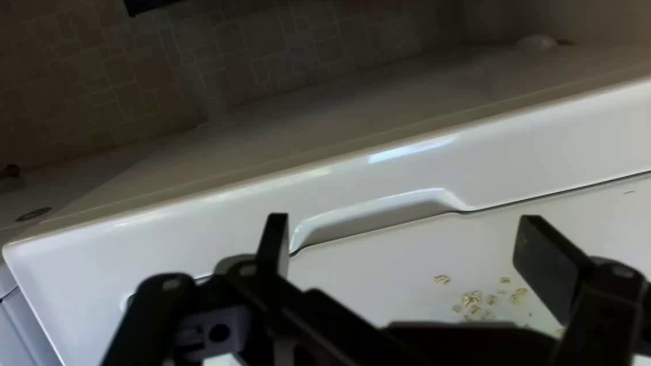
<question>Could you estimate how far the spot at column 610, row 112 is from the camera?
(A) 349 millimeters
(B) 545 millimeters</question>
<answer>A</answer>
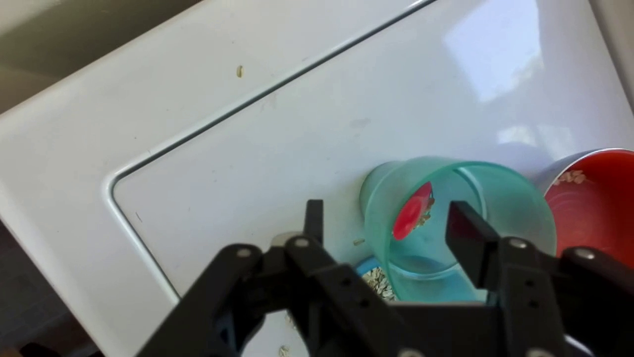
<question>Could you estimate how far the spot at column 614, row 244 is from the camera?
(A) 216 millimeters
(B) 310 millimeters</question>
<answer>B</answer>
